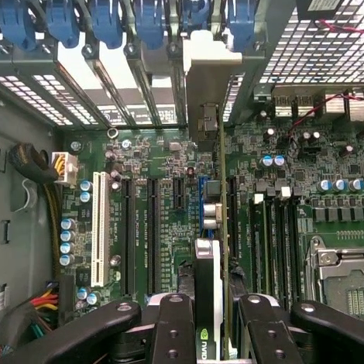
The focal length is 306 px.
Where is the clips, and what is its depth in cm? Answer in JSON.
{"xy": [106, 19], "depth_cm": 15.3}
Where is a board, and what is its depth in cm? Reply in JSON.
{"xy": [320, 170], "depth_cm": 28.4}
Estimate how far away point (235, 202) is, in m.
0.28
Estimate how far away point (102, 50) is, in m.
0.17
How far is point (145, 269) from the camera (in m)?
0.27
